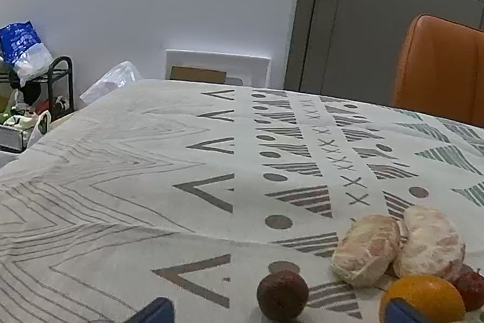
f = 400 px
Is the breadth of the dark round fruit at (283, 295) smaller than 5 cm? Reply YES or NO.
YES
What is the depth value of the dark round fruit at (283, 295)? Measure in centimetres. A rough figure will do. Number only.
19
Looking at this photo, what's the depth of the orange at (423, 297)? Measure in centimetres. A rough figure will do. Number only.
18
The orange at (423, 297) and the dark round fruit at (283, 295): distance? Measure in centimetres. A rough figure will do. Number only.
7
